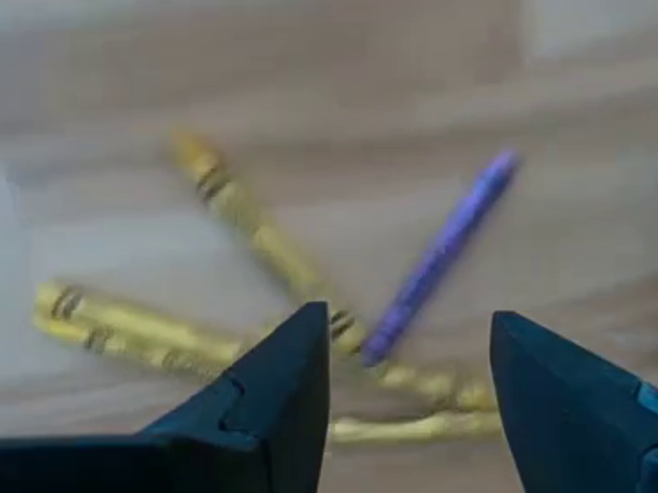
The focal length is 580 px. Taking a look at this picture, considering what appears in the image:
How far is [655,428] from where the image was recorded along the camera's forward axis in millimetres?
62

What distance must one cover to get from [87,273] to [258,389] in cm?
14.5

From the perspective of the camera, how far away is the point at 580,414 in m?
0.071

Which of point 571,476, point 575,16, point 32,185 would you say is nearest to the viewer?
point 571,476

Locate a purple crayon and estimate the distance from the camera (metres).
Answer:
[438,256], 0.190 metres

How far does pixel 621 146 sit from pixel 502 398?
11.9 centimetres

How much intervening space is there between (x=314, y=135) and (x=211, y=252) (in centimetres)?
5.2

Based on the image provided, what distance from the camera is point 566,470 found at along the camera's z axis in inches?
2.95

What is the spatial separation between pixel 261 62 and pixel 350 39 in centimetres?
2.8

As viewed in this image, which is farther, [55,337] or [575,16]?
[55,337]

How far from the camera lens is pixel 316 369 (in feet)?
0.277

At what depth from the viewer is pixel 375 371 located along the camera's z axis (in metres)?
0.203

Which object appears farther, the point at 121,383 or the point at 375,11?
the point at 121,383

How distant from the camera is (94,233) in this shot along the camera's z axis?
0.194 m

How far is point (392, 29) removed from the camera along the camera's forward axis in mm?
173

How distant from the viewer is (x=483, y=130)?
179mm

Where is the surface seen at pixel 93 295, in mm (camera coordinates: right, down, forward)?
(-79, 16, 200)

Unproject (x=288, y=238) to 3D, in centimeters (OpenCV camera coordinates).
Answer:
(-1.3, -0.3, 19.2)
